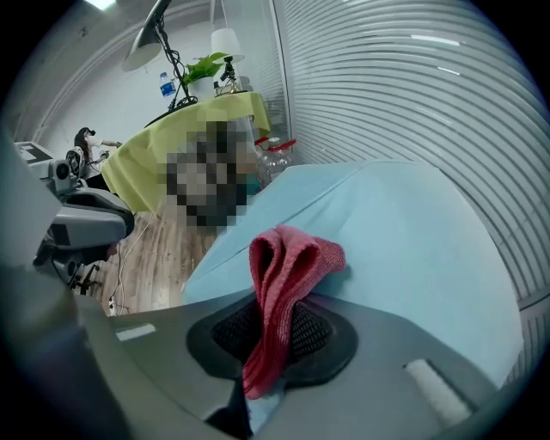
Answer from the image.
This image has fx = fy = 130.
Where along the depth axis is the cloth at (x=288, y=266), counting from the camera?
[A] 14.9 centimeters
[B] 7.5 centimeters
[B] 7.5 centimeters
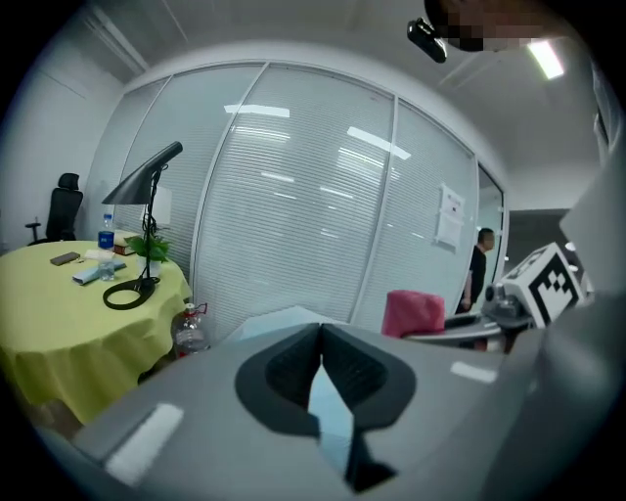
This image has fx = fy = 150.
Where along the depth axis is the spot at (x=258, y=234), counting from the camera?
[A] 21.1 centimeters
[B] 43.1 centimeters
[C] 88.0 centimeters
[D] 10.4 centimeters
[C] 88.0 centimeters
